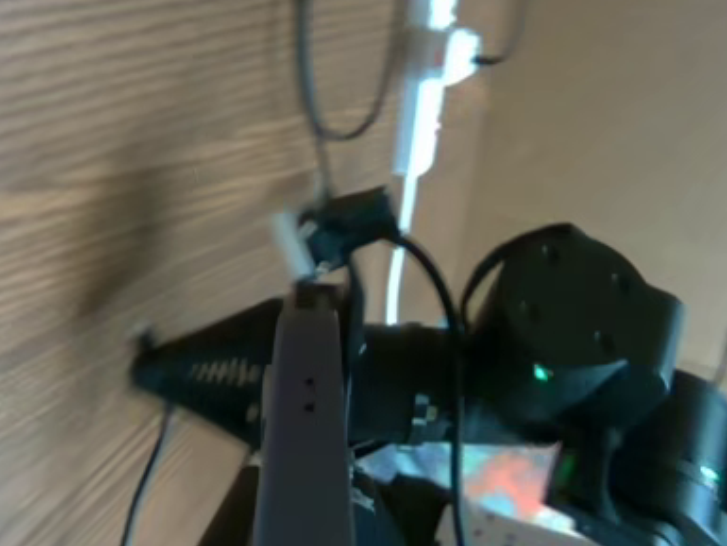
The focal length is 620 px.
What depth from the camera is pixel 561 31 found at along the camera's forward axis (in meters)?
0.92

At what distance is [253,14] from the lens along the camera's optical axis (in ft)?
1.21

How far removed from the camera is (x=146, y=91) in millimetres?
301

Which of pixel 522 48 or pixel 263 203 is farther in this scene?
pixel 522 48

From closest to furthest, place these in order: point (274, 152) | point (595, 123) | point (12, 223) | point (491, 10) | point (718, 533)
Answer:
point (12, 223), point (718, 533), point (274, 152), point (491, 10), point (595, 123)

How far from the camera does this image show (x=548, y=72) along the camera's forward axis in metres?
0.94

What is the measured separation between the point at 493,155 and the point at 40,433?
2.802ft

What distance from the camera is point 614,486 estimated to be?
0.904 feet

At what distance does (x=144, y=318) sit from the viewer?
346 mm

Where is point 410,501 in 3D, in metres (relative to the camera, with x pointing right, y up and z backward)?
(0.042, -0.209, -0.561)

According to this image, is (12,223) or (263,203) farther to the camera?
(263,203)

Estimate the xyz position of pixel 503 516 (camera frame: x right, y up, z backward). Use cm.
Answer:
(11.9, -20.9, -53.1)

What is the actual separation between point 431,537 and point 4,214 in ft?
1.45

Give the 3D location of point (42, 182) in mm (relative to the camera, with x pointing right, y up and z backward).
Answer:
(-140, 40, -257)

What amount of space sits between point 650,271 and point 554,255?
81.5cm

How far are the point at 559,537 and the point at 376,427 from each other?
299 millimetres

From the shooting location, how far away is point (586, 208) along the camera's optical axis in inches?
38.66

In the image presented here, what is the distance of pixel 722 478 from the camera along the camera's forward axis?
292mm

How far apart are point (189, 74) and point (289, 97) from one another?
0.11 metres

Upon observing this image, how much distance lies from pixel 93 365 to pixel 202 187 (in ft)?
0.40

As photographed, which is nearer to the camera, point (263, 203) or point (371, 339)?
point (371, 339)

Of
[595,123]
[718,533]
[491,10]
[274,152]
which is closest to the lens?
[718,533]

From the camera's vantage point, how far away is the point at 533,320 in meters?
0.23
